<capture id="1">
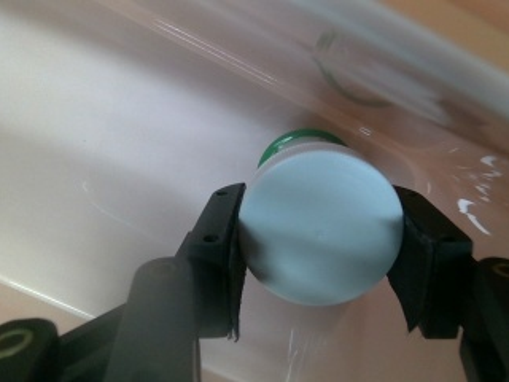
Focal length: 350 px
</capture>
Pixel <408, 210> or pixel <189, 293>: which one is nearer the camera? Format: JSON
{"result": "pixel <189, 293>"}
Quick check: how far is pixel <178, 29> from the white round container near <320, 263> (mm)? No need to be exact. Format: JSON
{"result_mm": 115}
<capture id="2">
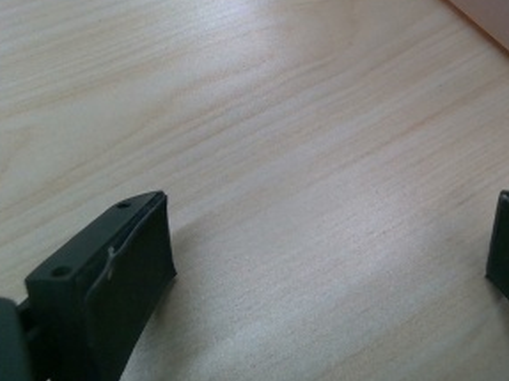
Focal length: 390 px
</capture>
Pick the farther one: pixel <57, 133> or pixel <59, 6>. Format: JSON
{"result": "pixel <59, 6>"}
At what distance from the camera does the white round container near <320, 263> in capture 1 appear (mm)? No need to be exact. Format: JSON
{"result_mm": 85}
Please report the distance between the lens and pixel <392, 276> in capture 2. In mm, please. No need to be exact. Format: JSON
{"result_mm": 128}
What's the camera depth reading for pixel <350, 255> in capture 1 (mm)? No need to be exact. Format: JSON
{"result_mm": 84}
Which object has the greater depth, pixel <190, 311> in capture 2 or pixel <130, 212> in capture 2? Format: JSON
{"result": "pixel <190, 311> in capture 2"}
